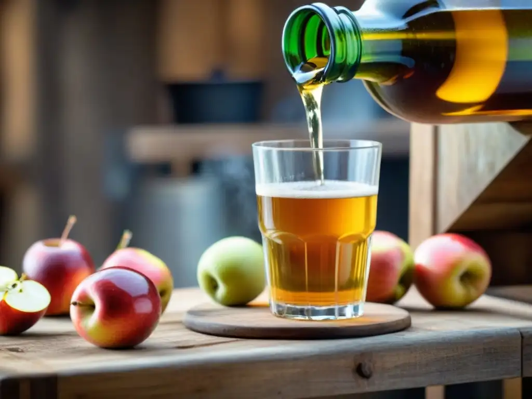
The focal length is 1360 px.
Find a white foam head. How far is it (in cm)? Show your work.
Position in the image: (316, 190)
Edges: (255, 190), (378, 190)
Size in the image = 378 - 255 = 123 px
True size ~ 8.7 cm
Distance from the camera = focal length * true size / size in the image = 1360 * 8.7 / 123 = 96.2 cm
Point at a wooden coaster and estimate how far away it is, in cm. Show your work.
Position in the image: (291, 328)
Edges: (183, 322), (409, 323)
Size in the image = sqrt((409 - 183)**2 + (323 - 322)**2) = 226 px
True size ~ 15.6 cm
Distance from the camera = focal length * true size / size in the image = 1360 * 15.6 / 226 = 93.9 cm
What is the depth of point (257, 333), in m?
0.920
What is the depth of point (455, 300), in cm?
103.1
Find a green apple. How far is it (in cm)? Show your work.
Position in the image: (233, 270)
Edges: (213, 300), (252, 240)
Size in the image = sqrt((252 - 213)**2 + (300 - 240)**2) = 72 px
True size ~ 5.4 cm
Distance from the camera = focal length * true size / size in the image = 1360 * 5.4 / 72 = 102.0 cm
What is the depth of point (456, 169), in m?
1.137
